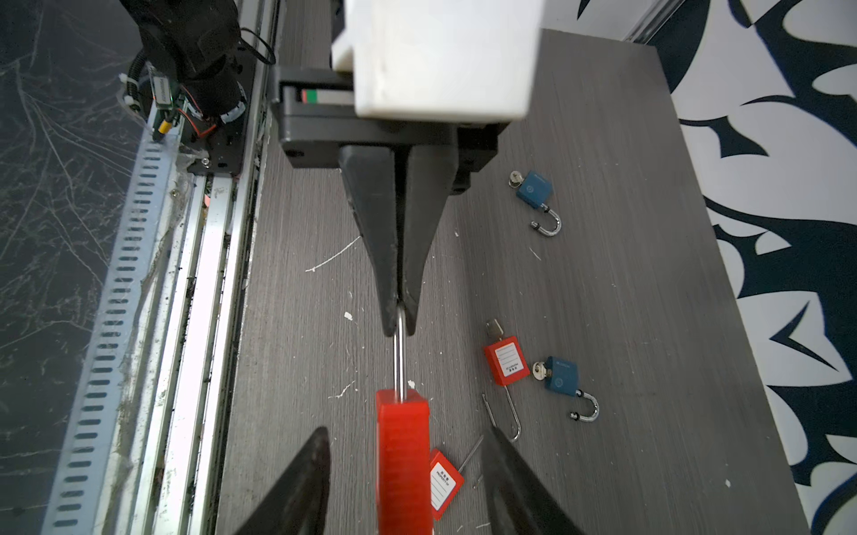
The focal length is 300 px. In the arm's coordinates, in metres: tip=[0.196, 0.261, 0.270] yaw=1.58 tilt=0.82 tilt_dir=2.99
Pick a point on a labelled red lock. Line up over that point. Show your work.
Labelled red lock: pixel (403, 487)
Going straight down, the gripper lands at: (395, 429)
Error right in the image: about 0.004 m
Error up in the image: about -0.019 m
Image right, in the arm's axes = (cos(yaw), sin(yaw)) = (cos(1.58), sin(1.58)) = (-0.009, 1.000)
Image up, in the arm's axes = (-sin(yaw), cos(yaw)) = (-1.000, -0.009)
Move = error right * image right + error up * image up = 0.004 * (-0.009, 1.000) + (-0.019) * (-1.000, -0.009) = (0.019, 0.004) m
New position = tip + move = (0.196, 0.261) + (0.019, 0.004) = (0.215, 0.265) m
Length of the move = sqrt(0.019^2 + 0.004^2) = 0.019 m
Lined up before the move (within 0.02 m)? 0.019 < 0.02, so yes
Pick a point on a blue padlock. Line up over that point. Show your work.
Blue padlock: pixel (558, 372)
Going straight down, the gripper lands at: (395, 429)
Error right in the image: about 0.231 m
Error up in the image: about 0.027 m
Image right, in the arm's axes = (cos(yaw), sin(yaw)) = (cos(1.58), sin(1.58)) = (-0.009, 1.000)
Image up, in the arm's axes = (-sin(yaw), cos(yaw)) = (-1.000, -0.009)
Move = error right * image right + error up * image up = 0.231 * (-0.009, 1.000) + 0.027 * (-1.000, -0.009) = (-0.029, 0.231) m
New position = tip + move = (0.196, 0.261) + (-0.029, 0.231) = (0.167, 0.492) m
Length of the move = sqrt((-0.029)^2 + 0.231^2) = 0.233 m
Lined up before the move (within 0.02 m)? 0.233 >= 0.02, so no
